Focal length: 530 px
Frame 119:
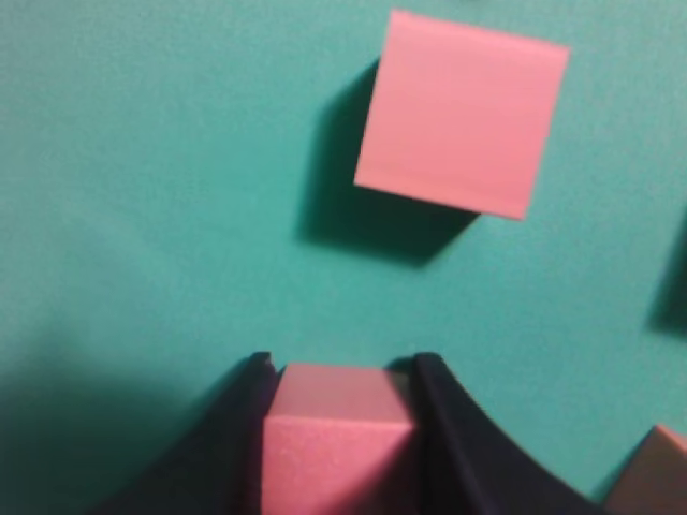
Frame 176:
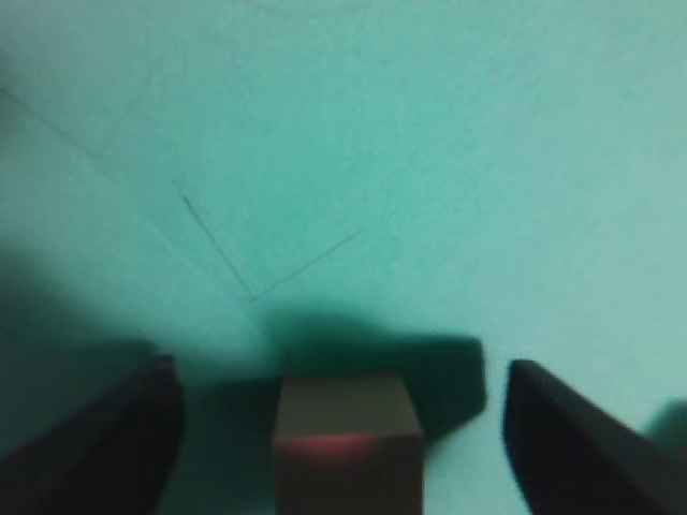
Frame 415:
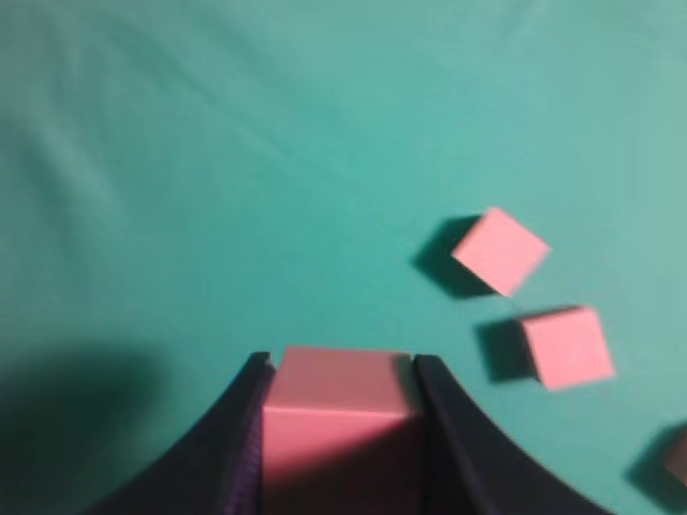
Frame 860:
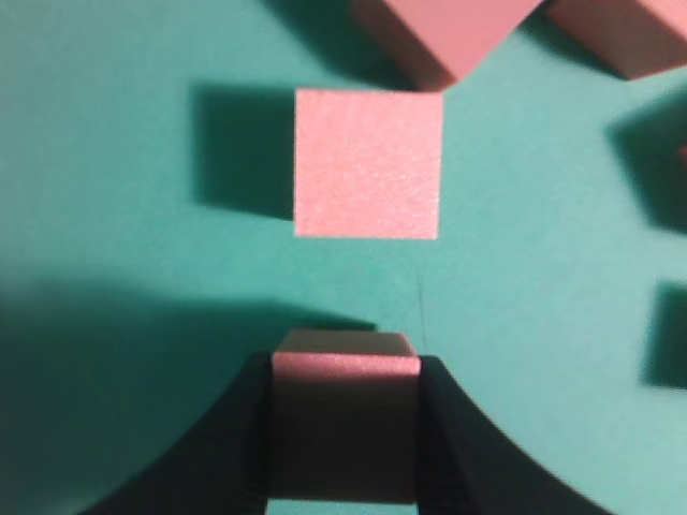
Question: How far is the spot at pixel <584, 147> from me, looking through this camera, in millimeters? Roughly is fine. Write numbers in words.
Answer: One hundred forty-one millimetres.

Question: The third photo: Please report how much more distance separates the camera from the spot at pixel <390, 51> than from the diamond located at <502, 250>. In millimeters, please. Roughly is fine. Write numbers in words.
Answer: Forty-two millimetres.

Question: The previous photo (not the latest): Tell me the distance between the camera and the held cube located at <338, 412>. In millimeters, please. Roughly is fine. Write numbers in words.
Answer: Ninety-two millimetres.

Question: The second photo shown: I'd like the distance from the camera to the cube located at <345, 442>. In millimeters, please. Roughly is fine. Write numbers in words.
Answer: One hundred five millimetres.

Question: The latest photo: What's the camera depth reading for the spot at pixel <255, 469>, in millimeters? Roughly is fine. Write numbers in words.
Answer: Ninety-six millimetres.

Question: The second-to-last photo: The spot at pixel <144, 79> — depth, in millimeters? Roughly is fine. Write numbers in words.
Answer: Three hundred three millimetres.

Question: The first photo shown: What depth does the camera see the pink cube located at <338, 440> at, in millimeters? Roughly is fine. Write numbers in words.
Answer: Ninety-eight millimetres.

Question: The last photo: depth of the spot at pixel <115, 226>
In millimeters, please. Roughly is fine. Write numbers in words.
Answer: One hundred thirty-two millimetres.

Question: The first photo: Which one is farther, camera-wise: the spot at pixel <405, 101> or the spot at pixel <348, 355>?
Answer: The spot at pixel <348, 355>.

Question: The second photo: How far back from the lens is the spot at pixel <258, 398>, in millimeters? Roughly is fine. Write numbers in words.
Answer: One hundred thirty-one millimetres.

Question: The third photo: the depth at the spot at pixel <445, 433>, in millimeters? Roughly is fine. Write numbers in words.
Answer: Eighty-four millimetres.

